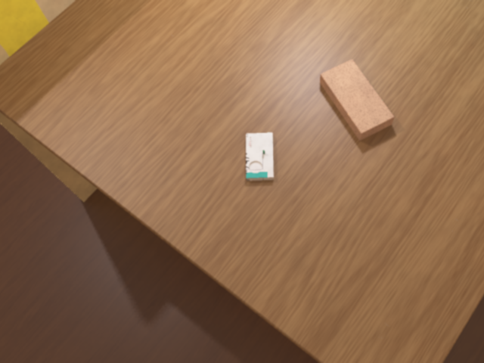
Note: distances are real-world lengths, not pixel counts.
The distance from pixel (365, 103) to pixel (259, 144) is 22 centimeters.
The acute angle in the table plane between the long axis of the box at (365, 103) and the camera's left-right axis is 63 deg.
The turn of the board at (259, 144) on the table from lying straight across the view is 90 deg.
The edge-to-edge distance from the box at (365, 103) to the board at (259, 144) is 14 centimeters.
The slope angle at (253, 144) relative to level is 0 deg.
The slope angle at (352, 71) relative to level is 0 deg.
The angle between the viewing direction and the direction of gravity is 24 deg.
